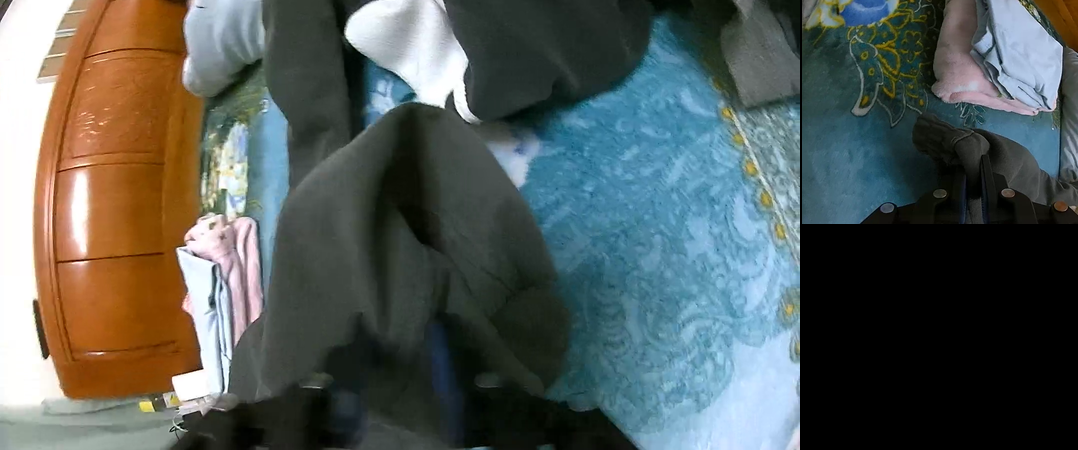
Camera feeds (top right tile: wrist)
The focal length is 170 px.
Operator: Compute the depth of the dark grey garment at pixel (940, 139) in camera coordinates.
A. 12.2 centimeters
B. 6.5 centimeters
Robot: A.
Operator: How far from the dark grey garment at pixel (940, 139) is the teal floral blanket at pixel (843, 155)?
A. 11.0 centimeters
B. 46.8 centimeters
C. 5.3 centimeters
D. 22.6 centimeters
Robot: A.
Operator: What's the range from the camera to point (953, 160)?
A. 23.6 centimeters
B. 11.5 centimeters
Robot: B.
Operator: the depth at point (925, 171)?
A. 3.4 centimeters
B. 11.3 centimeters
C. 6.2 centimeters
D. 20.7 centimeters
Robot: D.
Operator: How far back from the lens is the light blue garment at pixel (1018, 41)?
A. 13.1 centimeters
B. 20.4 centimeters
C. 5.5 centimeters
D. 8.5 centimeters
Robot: B.
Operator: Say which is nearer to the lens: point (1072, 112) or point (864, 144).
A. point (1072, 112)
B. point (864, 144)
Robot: B.
